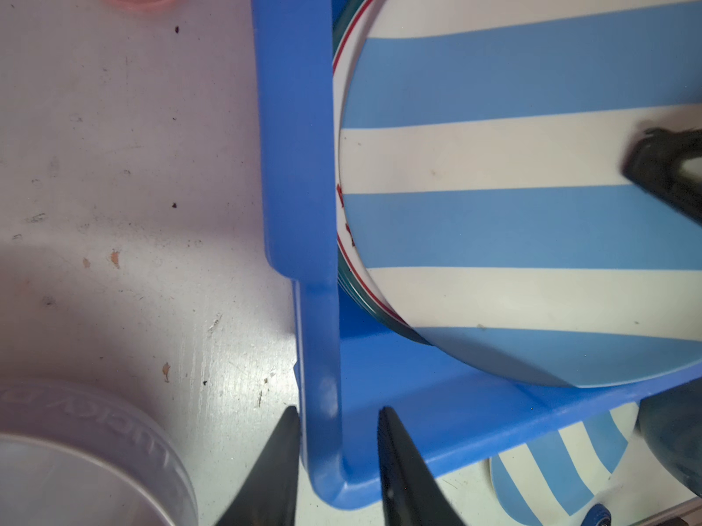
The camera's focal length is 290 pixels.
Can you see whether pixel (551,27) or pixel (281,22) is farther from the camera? Pixel (551,27)
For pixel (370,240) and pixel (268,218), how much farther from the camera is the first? About 2.6 inches
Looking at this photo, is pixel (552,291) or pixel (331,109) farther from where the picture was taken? Pixel (552,291)
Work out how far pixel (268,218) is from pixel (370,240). About 2.9 inches
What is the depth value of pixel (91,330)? About 5.8 inches
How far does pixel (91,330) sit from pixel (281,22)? About 6.5 inches
